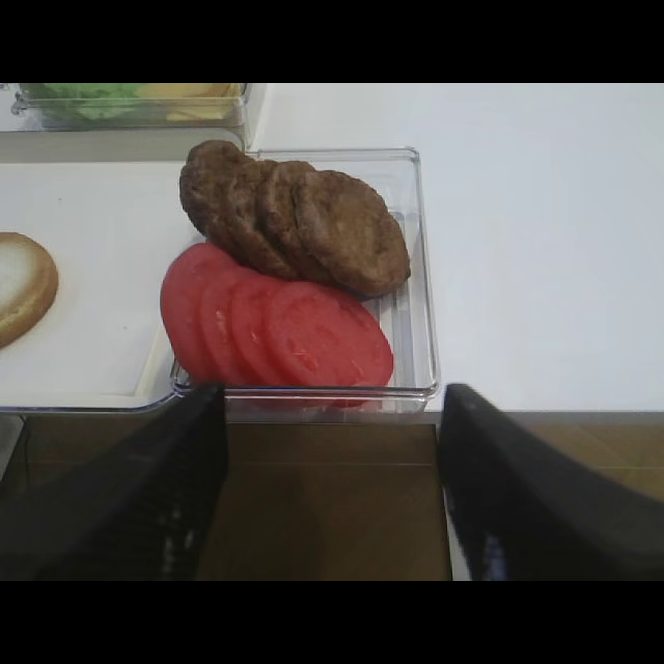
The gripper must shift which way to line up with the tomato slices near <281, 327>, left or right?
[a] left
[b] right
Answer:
a
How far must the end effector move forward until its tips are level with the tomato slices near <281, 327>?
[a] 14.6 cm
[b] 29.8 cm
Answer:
a
